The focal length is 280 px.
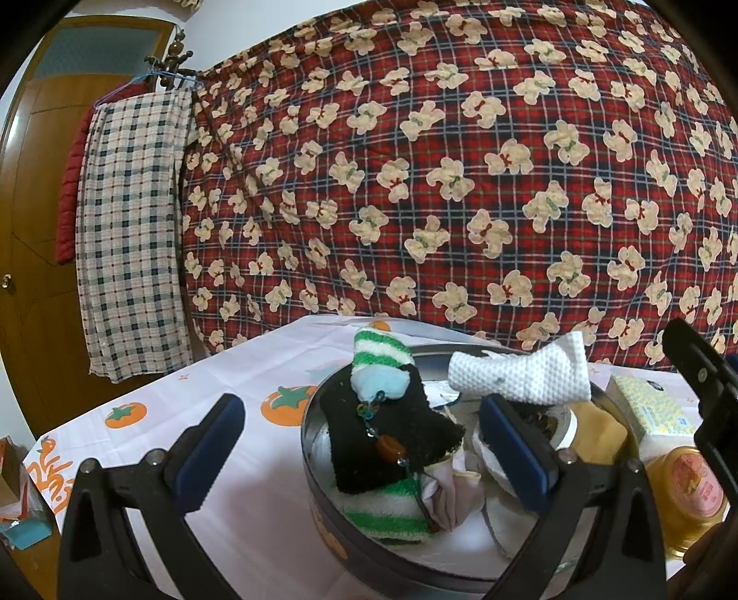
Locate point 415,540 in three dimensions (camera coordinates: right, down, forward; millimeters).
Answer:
(33, 134, 127)

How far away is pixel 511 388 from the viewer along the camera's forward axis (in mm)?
165

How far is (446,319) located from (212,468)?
454 mm

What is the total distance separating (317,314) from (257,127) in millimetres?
489

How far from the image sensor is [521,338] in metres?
0.42

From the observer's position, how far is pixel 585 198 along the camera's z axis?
29.6 centimetres

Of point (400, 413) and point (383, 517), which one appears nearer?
point (383, 517)

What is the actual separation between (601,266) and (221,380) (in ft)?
1.94

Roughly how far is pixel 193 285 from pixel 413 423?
83.4cm

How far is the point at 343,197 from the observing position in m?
0.49

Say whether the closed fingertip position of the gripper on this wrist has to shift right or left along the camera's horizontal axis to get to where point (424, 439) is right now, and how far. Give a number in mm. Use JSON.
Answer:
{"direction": "right", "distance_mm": 39}

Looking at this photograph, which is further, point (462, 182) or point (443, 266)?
point (443, 266)

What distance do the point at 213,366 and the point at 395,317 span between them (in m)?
0.34

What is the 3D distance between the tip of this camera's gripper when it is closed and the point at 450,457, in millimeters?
78

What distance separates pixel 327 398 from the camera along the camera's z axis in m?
0.21

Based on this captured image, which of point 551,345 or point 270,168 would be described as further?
point 270,168

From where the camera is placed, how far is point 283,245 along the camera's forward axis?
634 millimetres

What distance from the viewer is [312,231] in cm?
55.1

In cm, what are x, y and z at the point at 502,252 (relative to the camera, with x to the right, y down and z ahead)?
(21.9, -9.9, 39.0)

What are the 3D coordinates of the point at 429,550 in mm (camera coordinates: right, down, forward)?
(43, 146, 126)

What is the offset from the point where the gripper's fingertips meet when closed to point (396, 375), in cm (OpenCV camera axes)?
(2.5, 0.6, 6.3)

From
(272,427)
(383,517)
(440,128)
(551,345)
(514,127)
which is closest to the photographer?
(383,517)

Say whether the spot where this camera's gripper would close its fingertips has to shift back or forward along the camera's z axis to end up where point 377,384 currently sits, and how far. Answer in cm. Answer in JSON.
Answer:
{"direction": "forward", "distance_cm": 5.2}

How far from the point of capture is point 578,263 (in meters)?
0.34

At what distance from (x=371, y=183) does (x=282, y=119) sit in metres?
0.29

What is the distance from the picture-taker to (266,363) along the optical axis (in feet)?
1.34

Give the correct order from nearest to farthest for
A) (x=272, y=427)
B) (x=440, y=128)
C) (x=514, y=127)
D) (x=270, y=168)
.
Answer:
(x=272, y=427) < (x=514, y=127) < (x=440, y=128) < (x=270, y=168)
